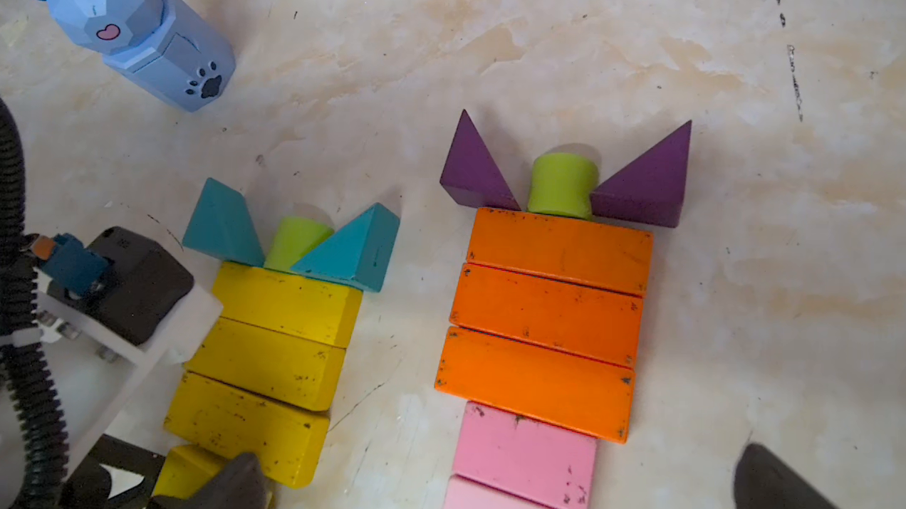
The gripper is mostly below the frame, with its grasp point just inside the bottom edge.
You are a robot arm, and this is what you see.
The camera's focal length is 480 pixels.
Question: how far are the fingertips from the lime stub at [293, 242]?
Answer: The straight-line distance between the gripper tips and the lime stub at [293, 242] is 21.5 cm.

